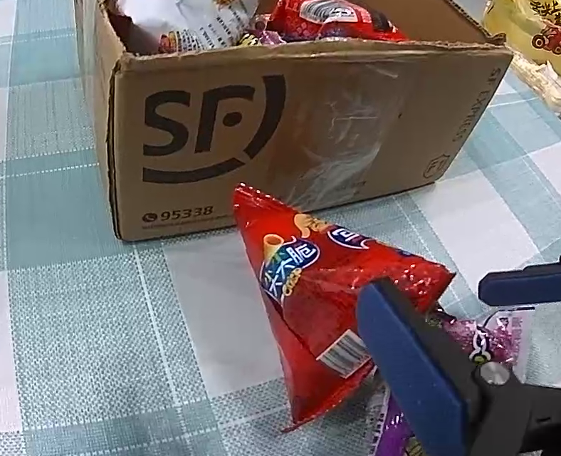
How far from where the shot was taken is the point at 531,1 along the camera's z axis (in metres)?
0.725

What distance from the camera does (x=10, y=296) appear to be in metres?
0.172

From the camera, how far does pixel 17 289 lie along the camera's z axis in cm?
17.5

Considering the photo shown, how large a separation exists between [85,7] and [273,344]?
0.186 metres

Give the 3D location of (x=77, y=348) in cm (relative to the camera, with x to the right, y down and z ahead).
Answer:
(-8.3, 5.5, 16.9)

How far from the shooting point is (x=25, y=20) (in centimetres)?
30.6

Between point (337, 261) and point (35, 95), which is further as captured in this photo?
point (35, 95)

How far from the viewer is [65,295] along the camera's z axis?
18.2 centimetres

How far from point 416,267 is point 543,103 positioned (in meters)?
0.388

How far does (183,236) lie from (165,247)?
11 mm

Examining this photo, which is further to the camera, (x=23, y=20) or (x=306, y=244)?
(x=23, y=20)

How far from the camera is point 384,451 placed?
14.6 cm

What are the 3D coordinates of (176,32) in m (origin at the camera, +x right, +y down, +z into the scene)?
(-0.044, -0.085, 0.174)

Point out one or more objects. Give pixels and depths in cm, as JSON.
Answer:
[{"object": "open SF cardboard box", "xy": [300, 123], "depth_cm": 17.8}, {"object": "red packet", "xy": [336, 16], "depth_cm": 21.1}, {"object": "white noodle-snack bag", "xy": [194, 2], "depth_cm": 17.9}, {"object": "red snack bag", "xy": [329, 296], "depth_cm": 15.4}]

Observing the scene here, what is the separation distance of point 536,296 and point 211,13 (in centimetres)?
21.1

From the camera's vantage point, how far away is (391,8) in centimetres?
27.3

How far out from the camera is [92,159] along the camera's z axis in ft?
0.766
